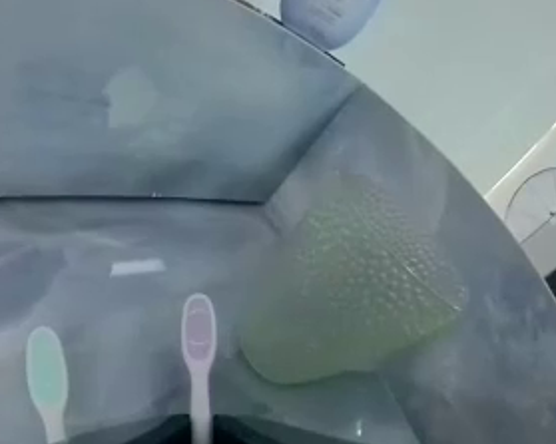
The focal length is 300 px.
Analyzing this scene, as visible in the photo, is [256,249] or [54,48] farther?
[256,249]

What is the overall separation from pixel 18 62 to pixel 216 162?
0.438ft

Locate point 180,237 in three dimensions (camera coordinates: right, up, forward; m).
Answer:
(-0.064, -0.010, 0.192)

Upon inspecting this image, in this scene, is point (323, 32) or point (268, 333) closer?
point (268, 333)

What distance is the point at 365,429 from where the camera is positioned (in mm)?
167

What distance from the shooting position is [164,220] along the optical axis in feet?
0.636

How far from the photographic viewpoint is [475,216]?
6.93 inches

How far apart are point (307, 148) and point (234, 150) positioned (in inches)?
2.73

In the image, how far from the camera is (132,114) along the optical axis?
141mm

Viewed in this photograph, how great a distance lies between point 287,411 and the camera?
14.4cm

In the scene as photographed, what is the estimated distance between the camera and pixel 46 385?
0.272ft

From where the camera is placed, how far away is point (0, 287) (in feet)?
0.315

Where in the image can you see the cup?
(347, 285)

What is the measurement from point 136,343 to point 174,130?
0.120 m

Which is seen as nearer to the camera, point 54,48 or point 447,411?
point 54,48

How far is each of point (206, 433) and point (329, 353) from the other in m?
0.068

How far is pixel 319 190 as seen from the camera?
245 mm

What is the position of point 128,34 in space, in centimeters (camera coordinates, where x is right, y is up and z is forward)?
(-5.9, 8.4, 11.1)
